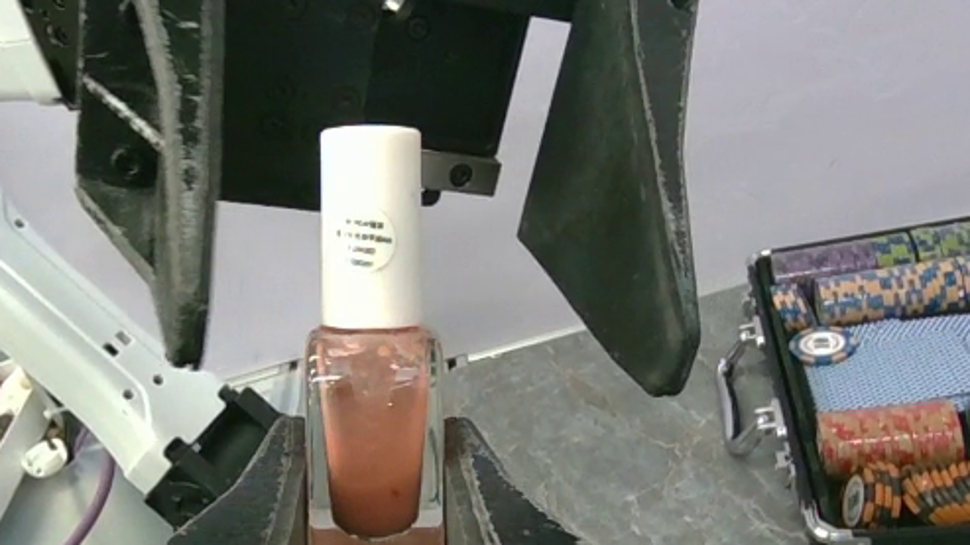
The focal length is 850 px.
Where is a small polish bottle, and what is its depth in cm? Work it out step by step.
Position in the image: (374, 353)
Endpoints: (307, 347), (437, 347)
Span in the image = 437 - 307 = 130 px
Real span ~ 1.9 cm
Depth = focal length * real span / span in the image = 850 * 1.9 / 130 = 12.4 cm
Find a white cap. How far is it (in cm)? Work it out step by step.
Position in the image: (368, 152)
Endpoints: (371, 126), (371, 329)
Span in the image = 329 - 126 = 203 px
Real span ~ 3.0 cm
Depth = focal length * real span / span in the image = 850 * 3.0 / 203 = 12.6 cm
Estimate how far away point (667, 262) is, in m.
0.147
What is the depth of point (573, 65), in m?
0.181
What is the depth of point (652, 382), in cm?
14.9
